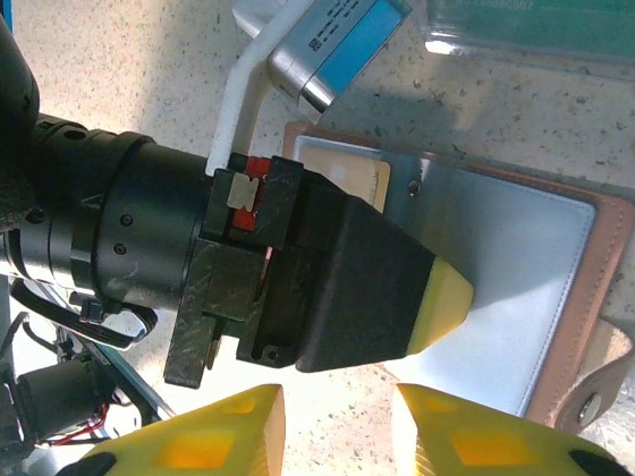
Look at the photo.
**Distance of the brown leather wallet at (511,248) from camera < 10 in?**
yes

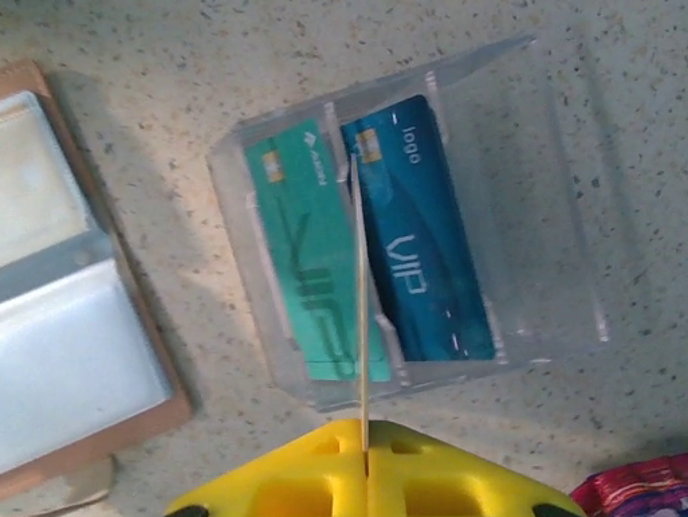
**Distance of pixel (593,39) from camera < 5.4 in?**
no

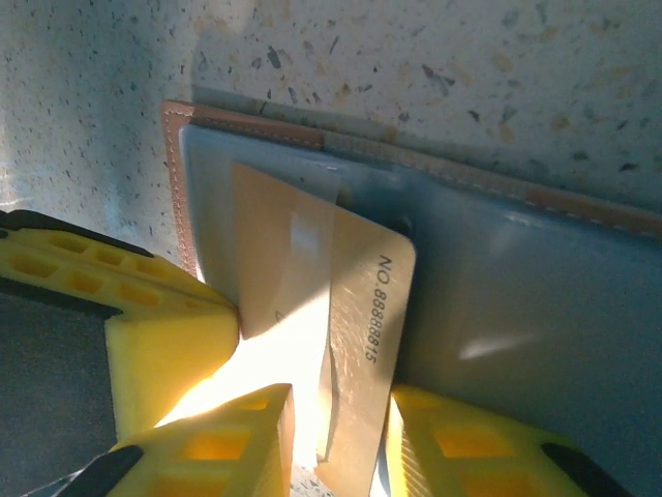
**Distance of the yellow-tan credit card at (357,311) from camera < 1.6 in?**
no

